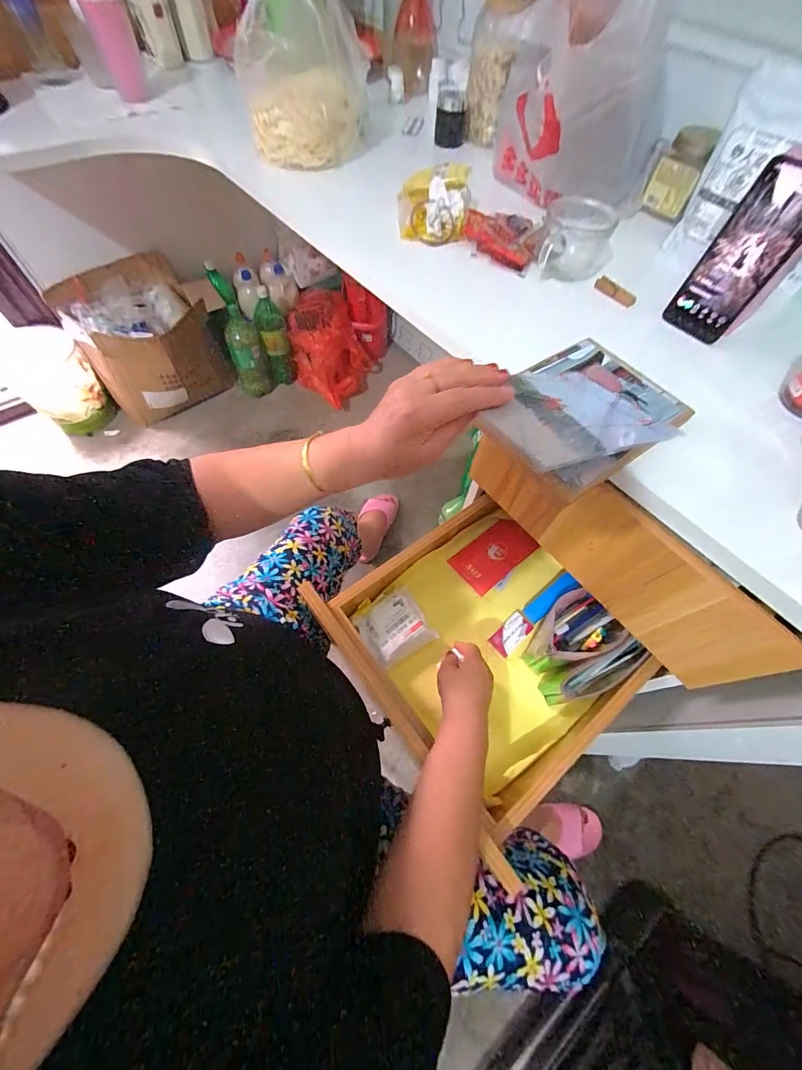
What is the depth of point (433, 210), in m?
0.568
